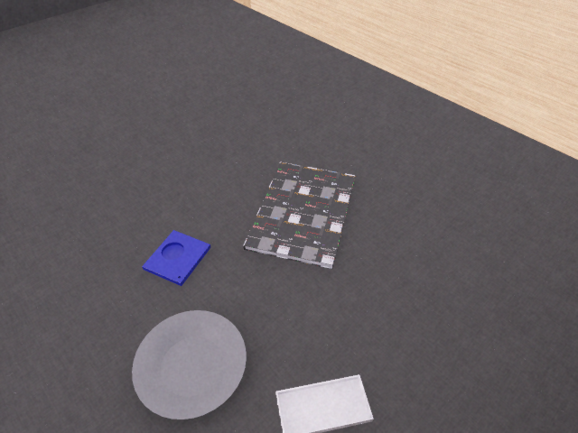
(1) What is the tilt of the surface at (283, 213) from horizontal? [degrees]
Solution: 0°
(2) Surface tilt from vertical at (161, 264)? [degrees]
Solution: 90°
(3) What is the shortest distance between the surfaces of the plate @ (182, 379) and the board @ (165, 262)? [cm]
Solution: 5.9 centimetres
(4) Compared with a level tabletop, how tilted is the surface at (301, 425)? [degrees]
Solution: 0°
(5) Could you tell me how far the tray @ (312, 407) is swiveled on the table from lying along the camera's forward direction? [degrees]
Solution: 78°
